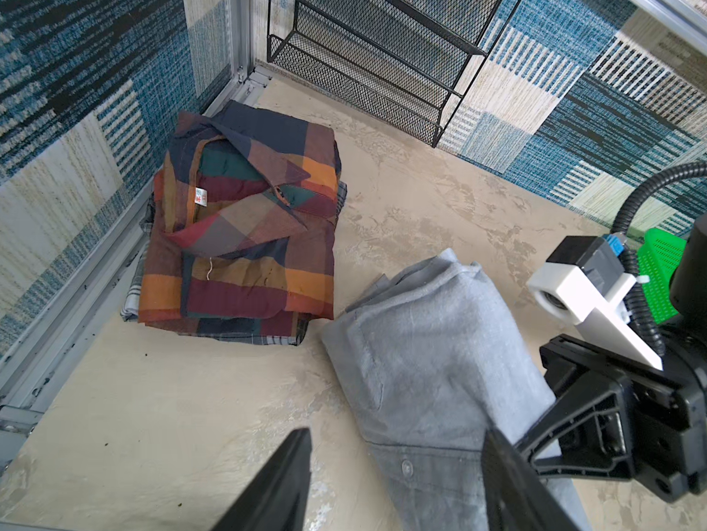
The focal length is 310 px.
> I need to point straight at the button located at (406, 465). How much left/right, how much up/down?
Depth aside, aligning with the button located at (406, 465) needs a move of 1 centimetre right and 16 centimetres down.
> Lateral shift needed to align the end effector with the checked cloth located at (131, 299)?
Compared with the fingertips, the checked cloth located at (131, 299) sits off to the side by 28 centimetres left.
